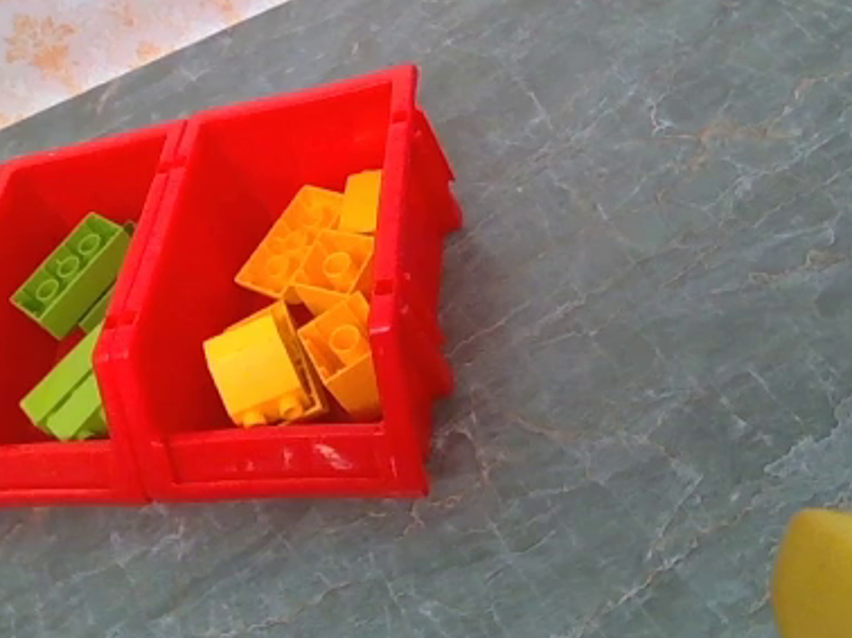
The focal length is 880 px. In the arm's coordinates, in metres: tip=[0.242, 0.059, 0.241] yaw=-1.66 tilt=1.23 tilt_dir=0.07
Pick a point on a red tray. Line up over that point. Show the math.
Red tray: pixel (278, 465)
Where the gripper would land: below the image
Offset right in the image ≈ -0.111 m
Offset up in the image ≈ 0.122 m
Image right, in the arm's axes = (cos(yaw), sin(yaw)) = (cos(-1.66), sin(-1.66)) = (-0.089, -0.996)
Image up, in the arm's axes = (-sin(yaw), cos(yaw)) = (0.996, -0.089)
Move = offset right × image right + offset up × image up = -0.111 × (-0.089, -0.996) + 0.122 × (0.996, -0.089) = (0.131, 0.100) m
Target = tip + move = (0.242, 0.059) + (0.131, 0.100) = (0.373, 0.159) m
Length of the move = √(0.131² + 0.100²) = 0.165 m
Already lined up (within 0.02 m)? 0.165 ≥ 0.02, so no
